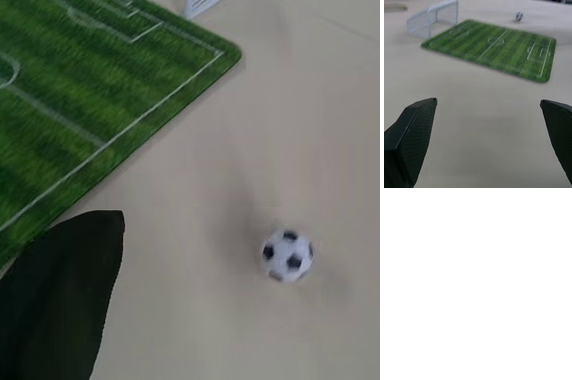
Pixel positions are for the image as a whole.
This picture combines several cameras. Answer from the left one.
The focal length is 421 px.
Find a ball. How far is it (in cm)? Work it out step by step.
Pixel: (286, 252)
Edge pixels: (262, 255), (313, 255)
Span in pixels = 313 - 262 = 51 px
True span ≈ 2.2 cm
Distance from the camera = focal length · true span / span in pixels = 421 · 2.2 / 51 = 18.2 cm
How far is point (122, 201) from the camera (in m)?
0.193
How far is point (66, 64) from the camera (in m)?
0.241
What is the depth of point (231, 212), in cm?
20.1
